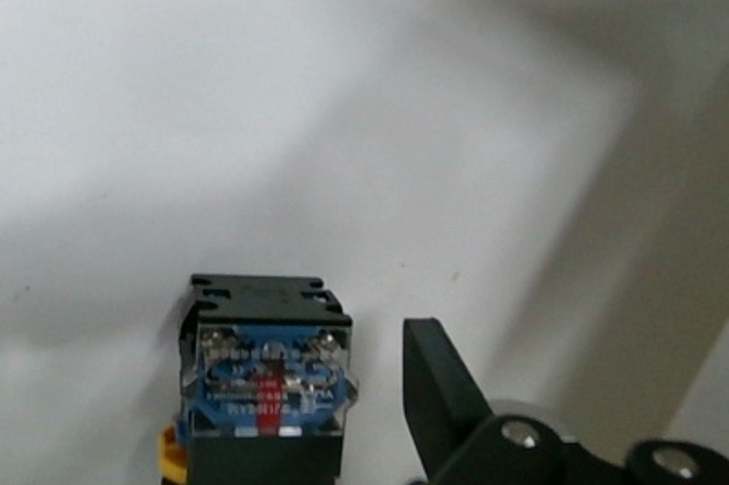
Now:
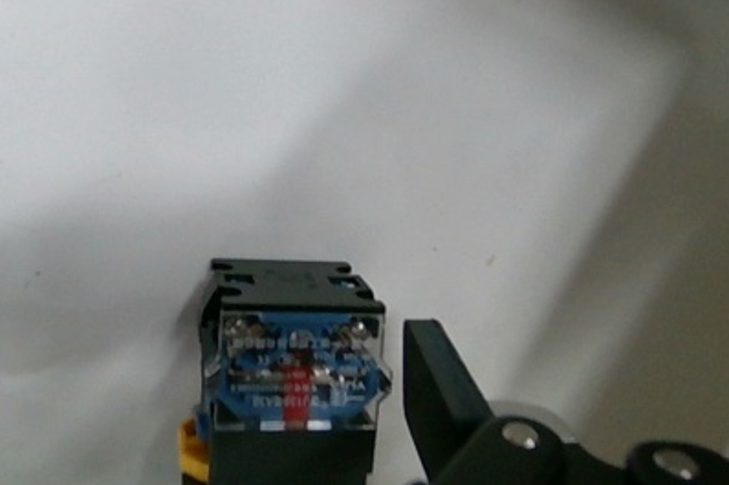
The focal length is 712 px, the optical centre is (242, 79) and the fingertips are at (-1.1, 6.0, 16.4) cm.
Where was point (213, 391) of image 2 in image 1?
[190, 400]
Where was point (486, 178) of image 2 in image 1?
[451, 197]
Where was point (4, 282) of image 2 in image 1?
out of view
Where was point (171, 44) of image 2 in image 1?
[156, 72]
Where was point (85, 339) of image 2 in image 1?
[73, 347]
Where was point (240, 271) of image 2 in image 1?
[218, 286]
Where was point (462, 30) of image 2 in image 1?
[432, 58]
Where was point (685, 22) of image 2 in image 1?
[639, 54]
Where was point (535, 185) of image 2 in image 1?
[498, 204]
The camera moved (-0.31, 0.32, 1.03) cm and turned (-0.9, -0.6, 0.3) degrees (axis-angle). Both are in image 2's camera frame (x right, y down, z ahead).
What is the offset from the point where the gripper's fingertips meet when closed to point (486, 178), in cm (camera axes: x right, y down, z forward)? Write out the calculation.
Match in image 1: (451, 197)
Lens distortion: small
With the camera's turn undone = (451, 197) rotated by (0.9, 0.6, -0.3) degrees = (459, 185)
Disparity in x = 459 - 486 = -27 px
Pixels from centre = 459 - 242 = 217 px
Depth = (focal length × move right - pixels from centre × move ahead) / disparity = (712 × (-0.31) - 217 × 1.03) / (-27) = (-220.72 - 223.51) / (-27) = -444.23 / (-27) = 16.5 cm
Right of the camera = (x - centre x) × depth / focal length = (486 - 242) × 16.5 / 712 = 5.7 cm
Down from the camera = (y - centre y) × depth / focal length = (178 - 79) × 16.5 / 712 = 2.3 cm
From the fingertips = (right, down, depth) - fingertips = (5.7, 2.3, 16.5) - (-1.1, 6.0, 16.4) = (6.8, -3.7, 0.1) cm
Between the fingers? no
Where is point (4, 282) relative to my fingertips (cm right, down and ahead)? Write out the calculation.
Match in image 1: out of view, so can't triangulate
Depth by eye ≈ 15.3 cm
Right of the camera = (x - centre x) × depth / focal length = (4 - 242) × 15.3 / 712 = -5.1 cm
Down from the camera = (y - centre y) × depth / focal length = (282 - 79) × 15.3 / 712 = 4.4 cm
From the fingertips = (right, down, depth) - fingertips = (-5.1, 4.4, 15.3) - (-1.1, 6.0, 16.4) = (-4.0, -1.6, -1.1) cm
Between the fingers? maybe
